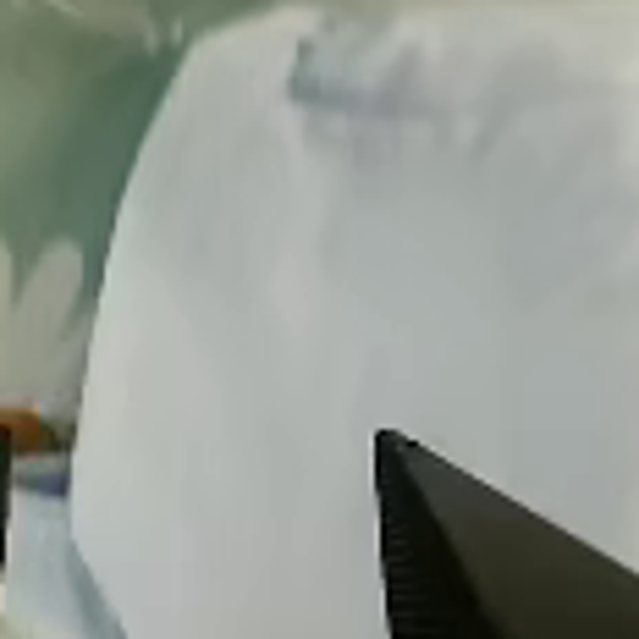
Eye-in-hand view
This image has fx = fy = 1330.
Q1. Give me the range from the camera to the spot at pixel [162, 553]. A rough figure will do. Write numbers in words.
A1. thirty-two centimetres

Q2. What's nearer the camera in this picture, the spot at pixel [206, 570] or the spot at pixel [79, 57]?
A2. the spot at pixel [79, 57]

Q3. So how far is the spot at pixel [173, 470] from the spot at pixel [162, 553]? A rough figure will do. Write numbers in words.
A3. two centimetres

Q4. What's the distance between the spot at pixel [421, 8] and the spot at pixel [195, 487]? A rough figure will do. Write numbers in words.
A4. thirteen centimetres

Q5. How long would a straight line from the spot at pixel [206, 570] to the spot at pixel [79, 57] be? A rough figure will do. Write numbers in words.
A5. thirteen centimetres

